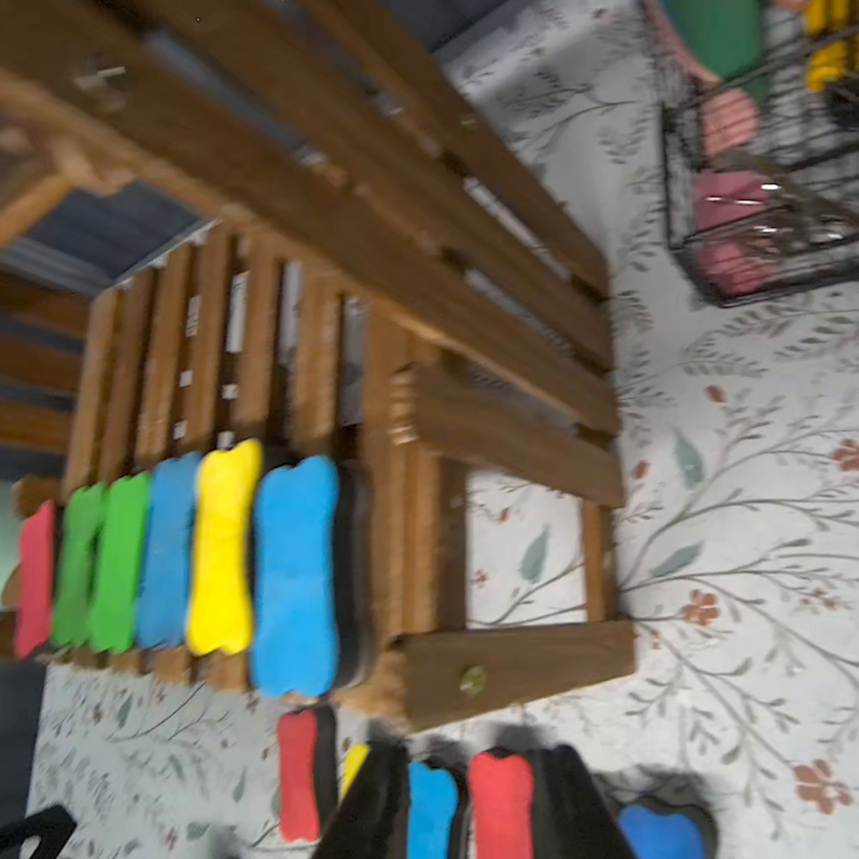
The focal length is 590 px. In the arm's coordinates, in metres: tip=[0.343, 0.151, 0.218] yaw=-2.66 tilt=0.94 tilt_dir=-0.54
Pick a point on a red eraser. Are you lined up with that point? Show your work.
Red eraser: pixel (498, 775)
Spot straight below the gripper: (751, 688)
Error right in the image ≈ -0.120 m
Error up in the image ≈ -0.043 m
Image right, in the arm's axes = (cos(yaw), sin(yaw)) = (cos(-2.66), sin(-2.66)) = (-0.886, -0.463)
Image up, in the arm's axes = (-sin(yaw), cos(yaw)) = (0.463, -0.886)
Move = error right * image right + error up * image up = -0.120 * (-0.886, -0.463) + (-0.043) * (0.463, -0.886) = (0.086, 0.094) m
New position = tip + move = (0.343, 0.151) + (0.086, 0.094) = (0.429, 0.245) m
Distance to move = sqrt(0.086^2 + 0.094^2) = 0.127 m
Lined up (within 0.02 m)? 0.127 >= 0.02, so no
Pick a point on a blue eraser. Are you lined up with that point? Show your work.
Blue eraser: pixel (295, 644)
Spot straight below the gripper: (751, 688)
Error right in the image ≈ -0.099 m
Error up in the image ≈ 0.017 m
Image right, in the arm's axes = (cos(yaw), sin(yaw)) = (cos(-2.66), sin(-2.66)) = (-0.886, -0.463)
Image up, in the arm's axes = (-sin(yaw), cos(yaw)) = (0.463, -0.886)
Move = error right * image right + error up * image up = -0.099 * (-0.886, -0.463) + 0.017 * (0.463, -0.886) = (0.096, 0.031) m
New position = tip + move = (0.343, 0.151) + (0.096, 0.031) = (0.439, 0.182) m
Distance to move = sqrt(0.096^2 + 0.031^2) = 0.101 m
Lined up (within 0.02 m)? 0.101 >= 0.02, so no
